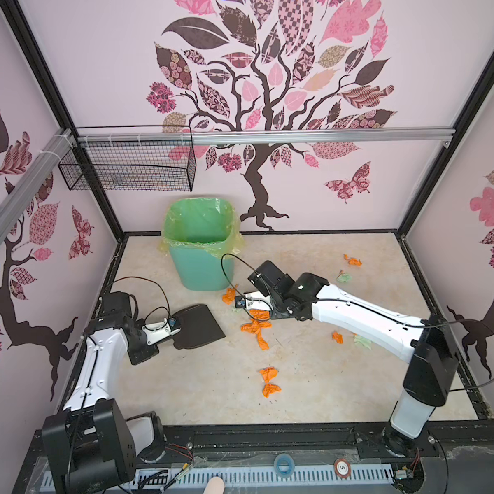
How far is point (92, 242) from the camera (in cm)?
106.7
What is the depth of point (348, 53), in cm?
78.7
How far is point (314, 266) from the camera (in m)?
1.129
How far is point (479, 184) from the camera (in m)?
0.852
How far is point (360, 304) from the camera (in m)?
0.527
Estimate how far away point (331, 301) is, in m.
0.543
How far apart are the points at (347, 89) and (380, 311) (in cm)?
67.2
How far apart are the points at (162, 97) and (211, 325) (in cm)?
68.8
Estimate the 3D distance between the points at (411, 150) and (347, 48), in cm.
42.6
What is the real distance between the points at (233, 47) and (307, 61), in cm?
20.1
